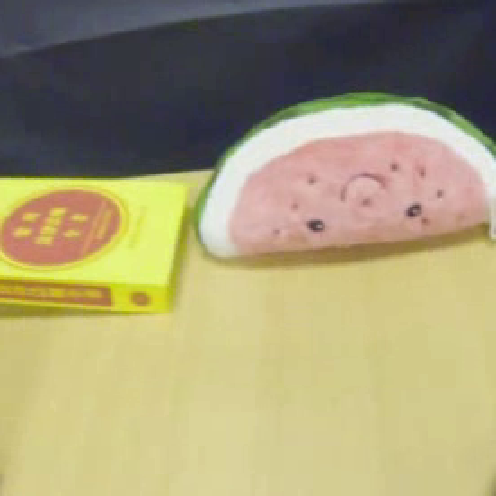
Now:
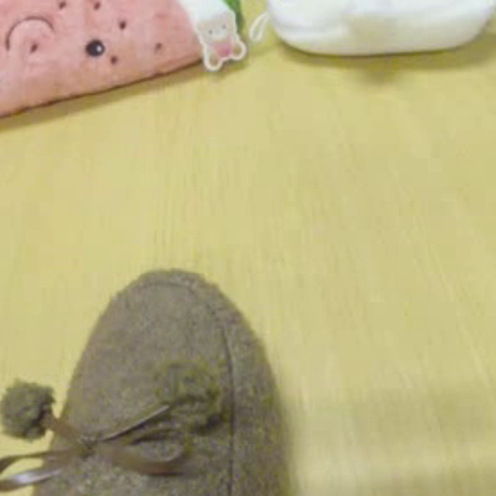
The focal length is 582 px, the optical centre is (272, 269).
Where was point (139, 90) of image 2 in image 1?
[430, 246]
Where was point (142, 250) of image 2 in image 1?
out of view
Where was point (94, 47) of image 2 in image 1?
[413, 210]
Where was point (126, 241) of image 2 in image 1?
[480, 388]
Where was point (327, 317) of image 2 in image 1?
out of view
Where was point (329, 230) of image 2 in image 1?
out of view
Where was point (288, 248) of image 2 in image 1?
out of view
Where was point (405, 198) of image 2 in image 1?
out of view
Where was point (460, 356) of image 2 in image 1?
out of view
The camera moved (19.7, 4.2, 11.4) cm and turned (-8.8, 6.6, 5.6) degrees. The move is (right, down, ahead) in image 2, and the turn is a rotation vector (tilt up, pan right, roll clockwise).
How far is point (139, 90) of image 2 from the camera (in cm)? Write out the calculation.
In image 1: (430, 246)
Lens distortion: too large to triangulate
Depth by eye ~ 45.9 cm
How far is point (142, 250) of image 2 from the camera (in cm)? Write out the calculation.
In image 1: out of view, so can't triangulate
Depth by eye ~ 31.3 cm
